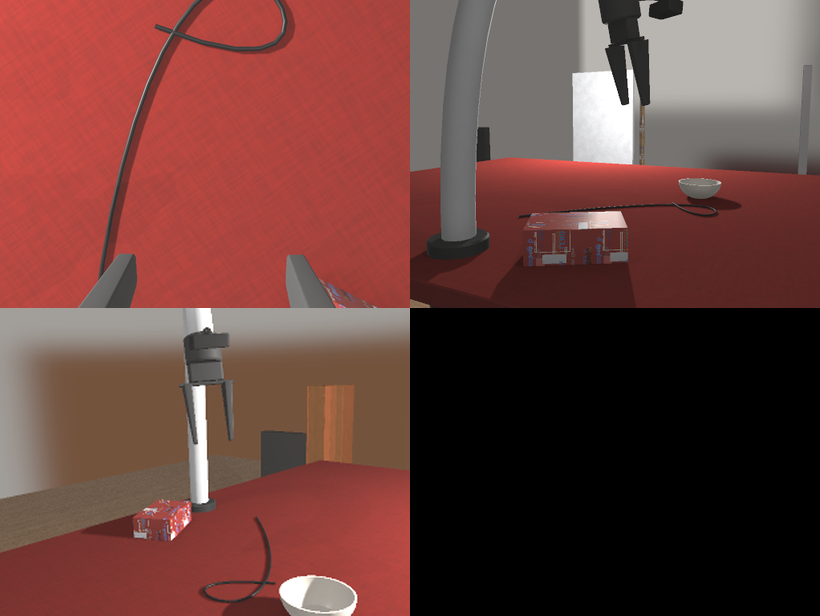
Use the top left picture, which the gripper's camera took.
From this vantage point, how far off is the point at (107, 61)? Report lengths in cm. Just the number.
40.5

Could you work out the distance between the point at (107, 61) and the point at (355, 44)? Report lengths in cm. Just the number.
24.0

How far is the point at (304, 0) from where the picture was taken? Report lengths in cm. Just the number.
38.5

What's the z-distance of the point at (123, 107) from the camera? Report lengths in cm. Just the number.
40.6

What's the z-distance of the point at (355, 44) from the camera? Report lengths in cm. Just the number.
38.3

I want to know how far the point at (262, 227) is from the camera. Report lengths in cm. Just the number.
40.1

